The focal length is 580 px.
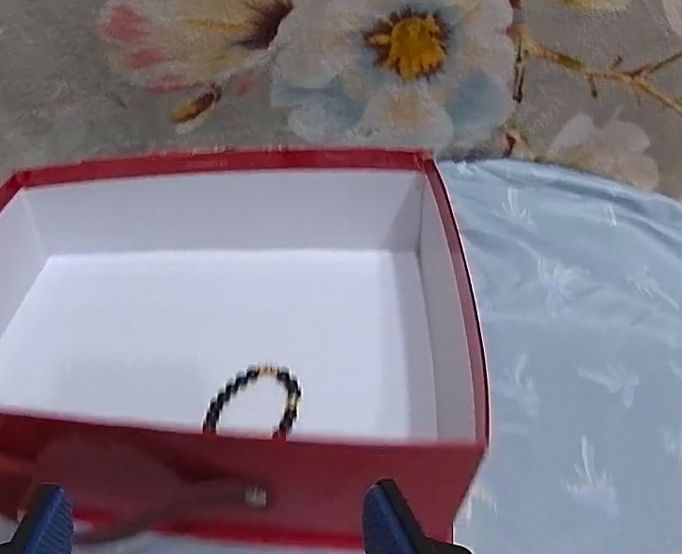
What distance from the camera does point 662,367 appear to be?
15.49 inches

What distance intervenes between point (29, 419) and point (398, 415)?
0.207 metres

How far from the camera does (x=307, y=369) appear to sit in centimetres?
36.3

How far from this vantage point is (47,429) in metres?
0.222

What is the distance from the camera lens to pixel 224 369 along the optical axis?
0.362 metres

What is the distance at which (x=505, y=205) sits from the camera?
49.4 cm

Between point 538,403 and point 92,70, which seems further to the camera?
point 92,70

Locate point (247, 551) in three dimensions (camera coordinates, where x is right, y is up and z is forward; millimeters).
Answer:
(-44, -138, 266)

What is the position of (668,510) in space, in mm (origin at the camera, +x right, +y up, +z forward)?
(206, -128, 290)

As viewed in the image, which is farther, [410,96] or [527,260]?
[410,96]

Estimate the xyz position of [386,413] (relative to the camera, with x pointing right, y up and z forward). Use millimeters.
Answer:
(28, -80, 338)

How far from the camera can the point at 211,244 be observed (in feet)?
1.494

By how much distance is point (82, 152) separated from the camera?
20.69 inches

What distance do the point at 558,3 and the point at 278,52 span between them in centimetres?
24.6

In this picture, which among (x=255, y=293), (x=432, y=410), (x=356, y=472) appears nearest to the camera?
(x=356, y=472)

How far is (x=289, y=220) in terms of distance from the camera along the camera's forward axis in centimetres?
44.2

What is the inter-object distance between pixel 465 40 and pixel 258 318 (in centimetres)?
29.0

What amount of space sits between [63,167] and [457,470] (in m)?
0.362

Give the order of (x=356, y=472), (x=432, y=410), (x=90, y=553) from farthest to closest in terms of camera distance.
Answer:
(x=432, y=410) → (x=90, y=553) → (x=356, y=472)

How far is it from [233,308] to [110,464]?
0.603 feet

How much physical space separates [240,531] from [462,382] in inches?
5.29

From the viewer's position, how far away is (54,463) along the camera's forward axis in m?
0.239

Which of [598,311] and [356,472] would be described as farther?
[598,311]
